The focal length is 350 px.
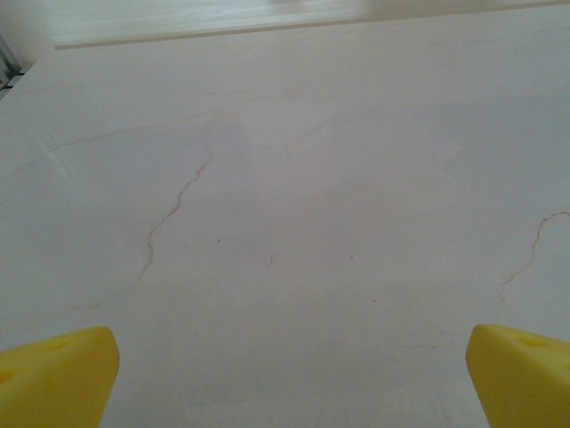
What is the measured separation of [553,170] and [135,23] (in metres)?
0.445

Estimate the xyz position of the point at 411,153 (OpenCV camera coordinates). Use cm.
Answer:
(8.6, -4.1, 23.8)

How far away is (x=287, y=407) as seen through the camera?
14.0 centimetres

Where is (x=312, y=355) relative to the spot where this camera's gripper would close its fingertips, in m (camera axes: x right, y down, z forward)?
(0.010, 0.028, 0.060)

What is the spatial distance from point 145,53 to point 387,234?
34.0 cm

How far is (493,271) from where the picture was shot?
0.175 metres

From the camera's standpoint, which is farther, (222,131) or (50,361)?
(222,131)

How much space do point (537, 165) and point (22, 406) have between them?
27.1cm

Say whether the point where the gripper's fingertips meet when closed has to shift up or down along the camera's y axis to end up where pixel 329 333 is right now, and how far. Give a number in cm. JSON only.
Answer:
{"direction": "down", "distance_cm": 2.0}

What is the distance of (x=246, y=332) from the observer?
163mm

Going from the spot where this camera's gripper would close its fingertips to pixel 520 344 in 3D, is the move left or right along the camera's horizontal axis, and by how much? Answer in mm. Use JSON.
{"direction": "right", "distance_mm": 51}

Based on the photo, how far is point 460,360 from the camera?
0.484 feet

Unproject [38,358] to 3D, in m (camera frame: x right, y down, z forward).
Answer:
(-0.052, 0.031, 0.073)

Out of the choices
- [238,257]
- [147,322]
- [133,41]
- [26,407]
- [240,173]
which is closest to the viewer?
[26,407]

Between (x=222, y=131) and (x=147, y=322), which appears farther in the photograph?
(x=222, y=131)

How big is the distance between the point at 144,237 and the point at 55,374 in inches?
5.51

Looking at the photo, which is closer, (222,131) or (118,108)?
(222,131)

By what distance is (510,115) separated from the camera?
259 mm

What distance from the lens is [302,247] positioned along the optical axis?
193 mm

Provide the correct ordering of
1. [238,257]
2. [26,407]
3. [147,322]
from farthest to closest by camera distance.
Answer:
[238,257], [147,322], [26,407]

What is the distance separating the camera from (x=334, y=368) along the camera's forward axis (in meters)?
0.149

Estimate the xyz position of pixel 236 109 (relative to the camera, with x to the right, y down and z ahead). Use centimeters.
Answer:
(-4.1, -8.7, 29.2)

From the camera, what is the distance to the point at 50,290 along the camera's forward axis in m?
0.186

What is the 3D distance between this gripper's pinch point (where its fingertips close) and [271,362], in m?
0.067

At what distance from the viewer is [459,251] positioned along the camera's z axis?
184 mm

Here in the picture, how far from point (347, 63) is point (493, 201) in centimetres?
19.5

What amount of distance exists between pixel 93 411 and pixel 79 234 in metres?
0.153
